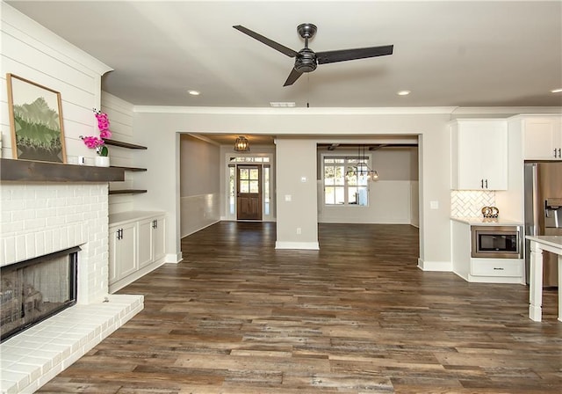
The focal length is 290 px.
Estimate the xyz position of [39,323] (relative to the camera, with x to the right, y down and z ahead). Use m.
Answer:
(-2.10, 1.10, 2.54)

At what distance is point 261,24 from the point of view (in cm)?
237

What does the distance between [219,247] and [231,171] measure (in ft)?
16.2

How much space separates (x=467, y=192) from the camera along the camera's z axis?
4.88 metres

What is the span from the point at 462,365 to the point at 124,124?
5.42 meters

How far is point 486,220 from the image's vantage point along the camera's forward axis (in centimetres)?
439

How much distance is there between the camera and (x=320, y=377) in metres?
2.12

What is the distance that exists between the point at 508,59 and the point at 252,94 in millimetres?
2997

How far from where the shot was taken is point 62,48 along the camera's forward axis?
9.11ft

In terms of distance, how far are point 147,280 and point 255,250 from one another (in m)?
2.47

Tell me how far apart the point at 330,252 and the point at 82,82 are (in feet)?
16.2

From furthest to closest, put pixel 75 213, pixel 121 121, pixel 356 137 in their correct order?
1. pixel 356 137
2. pixel 121 121
3. pixel 75 213

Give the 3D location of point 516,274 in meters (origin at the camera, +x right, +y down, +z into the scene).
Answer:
(3.38, 1.11, 4.18)

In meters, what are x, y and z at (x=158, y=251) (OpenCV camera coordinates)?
(-2.06, 0.91, 4.90)

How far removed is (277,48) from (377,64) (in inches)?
61.1

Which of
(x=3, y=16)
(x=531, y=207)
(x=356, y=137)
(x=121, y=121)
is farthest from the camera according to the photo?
(x=356, y=137)

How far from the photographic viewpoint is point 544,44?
2.69m

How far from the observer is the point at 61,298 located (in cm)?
283

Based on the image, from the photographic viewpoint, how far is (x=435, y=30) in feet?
8.02

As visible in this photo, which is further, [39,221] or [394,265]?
[394,265]

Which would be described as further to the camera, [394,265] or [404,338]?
[394,265]

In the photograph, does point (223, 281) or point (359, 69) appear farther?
point (223, 281)

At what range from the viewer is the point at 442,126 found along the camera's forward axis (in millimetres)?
4844
